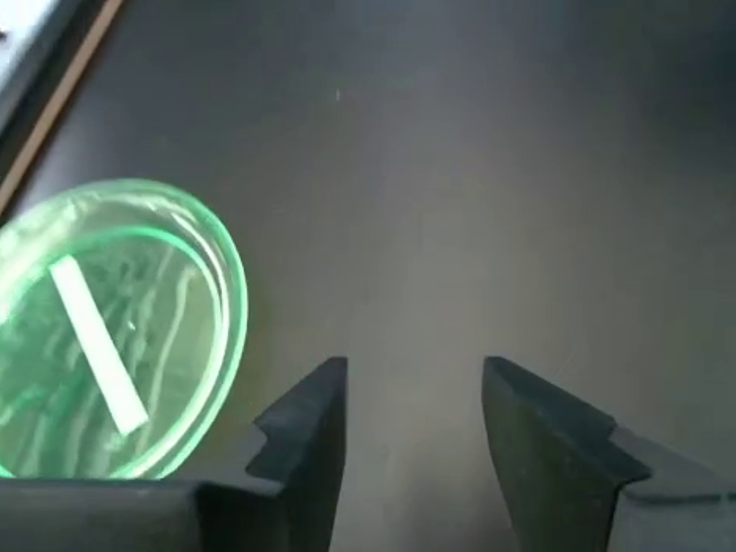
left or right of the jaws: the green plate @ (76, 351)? Left.
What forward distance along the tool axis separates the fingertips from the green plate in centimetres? 10.6cm.
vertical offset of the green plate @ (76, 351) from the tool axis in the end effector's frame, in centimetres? Down 4.9cm.
